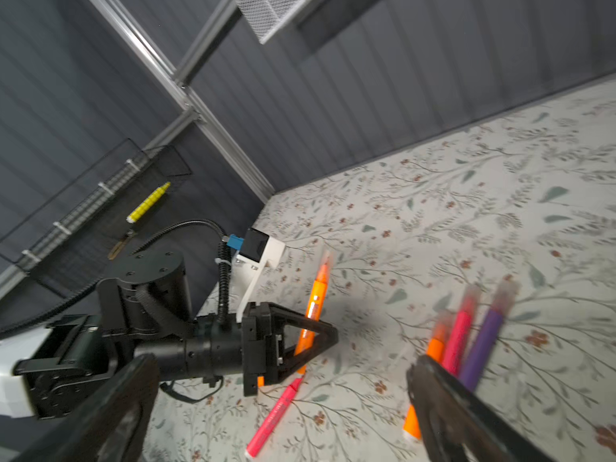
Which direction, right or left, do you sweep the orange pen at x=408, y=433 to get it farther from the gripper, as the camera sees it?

Right.

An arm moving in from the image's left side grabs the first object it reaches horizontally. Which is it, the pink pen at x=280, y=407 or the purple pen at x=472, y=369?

The pink pen.

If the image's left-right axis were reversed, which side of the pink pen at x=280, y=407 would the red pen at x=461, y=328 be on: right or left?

Left.

